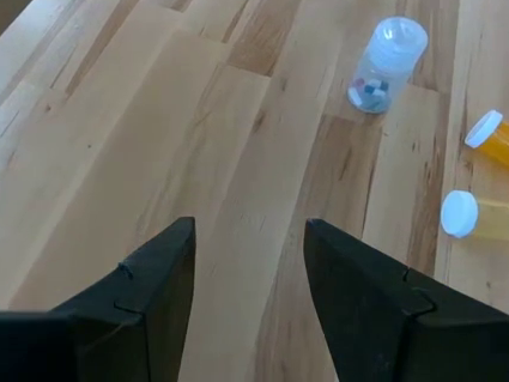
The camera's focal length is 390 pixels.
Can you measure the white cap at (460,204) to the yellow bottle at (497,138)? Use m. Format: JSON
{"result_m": 0.06}
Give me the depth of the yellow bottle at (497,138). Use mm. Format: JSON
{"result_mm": 249}
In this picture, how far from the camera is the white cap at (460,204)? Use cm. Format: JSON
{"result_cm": 23}
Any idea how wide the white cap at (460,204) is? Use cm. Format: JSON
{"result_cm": 2}
